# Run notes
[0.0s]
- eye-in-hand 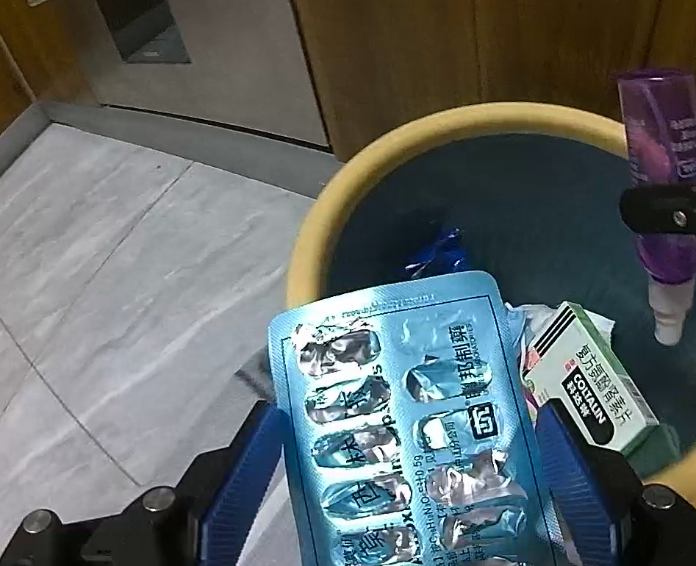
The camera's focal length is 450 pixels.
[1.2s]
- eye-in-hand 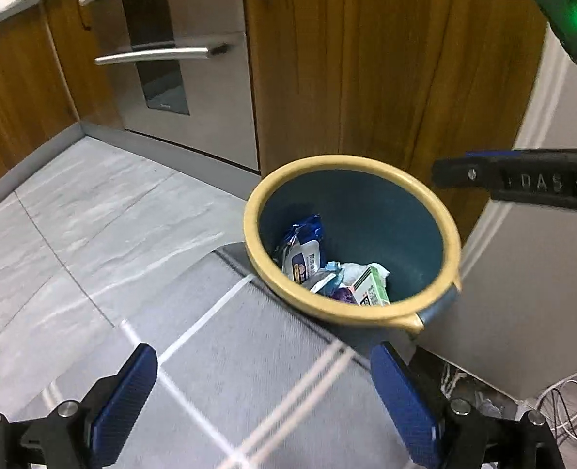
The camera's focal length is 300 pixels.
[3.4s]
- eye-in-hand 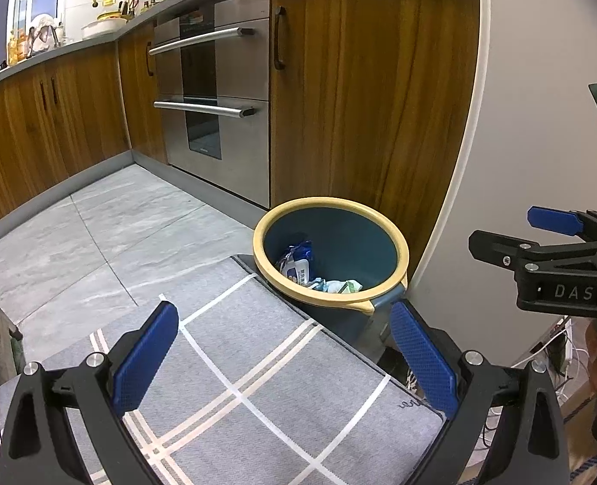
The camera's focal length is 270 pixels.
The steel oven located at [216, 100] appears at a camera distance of 655 mm.
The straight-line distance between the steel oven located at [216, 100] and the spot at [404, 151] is 537 mm.
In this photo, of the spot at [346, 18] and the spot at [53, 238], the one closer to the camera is the spot at [346, 18].
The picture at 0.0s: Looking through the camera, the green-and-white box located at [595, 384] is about 274 mm away.
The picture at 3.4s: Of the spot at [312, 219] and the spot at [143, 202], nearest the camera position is the spot at [312, 219].
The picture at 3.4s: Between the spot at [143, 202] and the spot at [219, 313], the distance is 875 mm.
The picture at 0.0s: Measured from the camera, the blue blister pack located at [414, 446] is 106 mm away.
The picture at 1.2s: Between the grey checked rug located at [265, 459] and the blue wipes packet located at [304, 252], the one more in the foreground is the grey checked rug.
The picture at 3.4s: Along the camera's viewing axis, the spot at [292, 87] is 505 mm out.
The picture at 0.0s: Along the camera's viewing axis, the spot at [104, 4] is 500 mm out.
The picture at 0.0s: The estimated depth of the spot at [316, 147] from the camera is 538 mm.
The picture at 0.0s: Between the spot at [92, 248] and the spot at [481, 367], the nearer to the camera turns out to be the spot at [481, 367].
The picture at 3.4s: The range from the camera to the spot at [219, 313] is 345 mm.
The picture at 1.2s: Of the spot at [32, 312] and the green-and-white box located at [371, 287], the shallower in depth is the green-and-white box located at [371, 287].
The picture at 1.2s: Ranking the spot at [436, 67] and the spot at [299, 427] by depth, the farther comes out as the spot at [436, 67].
